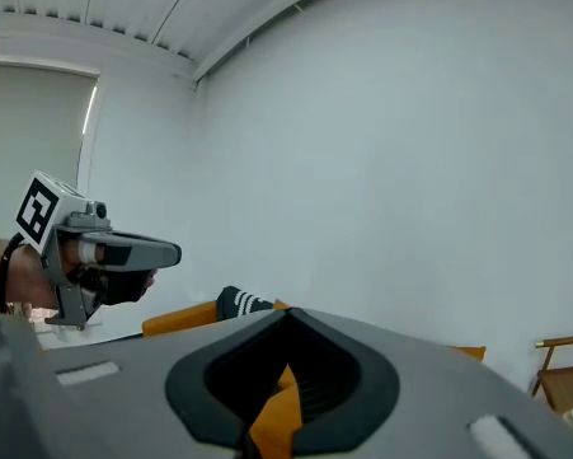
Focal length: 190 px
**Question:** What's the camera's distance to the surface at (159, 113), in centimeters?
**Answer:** Close to 151.5 centimeters.

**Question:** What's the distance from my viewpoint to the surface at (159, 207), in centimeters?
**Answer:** About 160.5 centimeters from the camera.

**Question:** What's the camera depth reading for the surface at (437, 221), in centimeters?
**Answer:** About 62.5 centimeters.

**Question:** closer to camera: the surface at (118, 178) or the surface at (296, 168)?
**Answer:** Pretty sure it's the surface at (296, 168).

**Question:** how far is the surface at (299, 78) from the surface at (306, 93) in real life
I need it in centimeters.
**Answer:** 15.3 centimeters or so.

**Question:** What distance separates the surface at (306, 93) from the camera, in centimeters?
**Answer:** The surface at (306, 93) sits about 97.1 centimeters away.

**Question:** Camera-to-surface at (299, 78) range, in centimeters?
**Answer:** About 99.7 centimeters.

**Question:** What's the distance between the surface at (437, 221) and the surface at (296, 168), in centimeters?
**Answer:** They're about 74.5 centimeters apart.

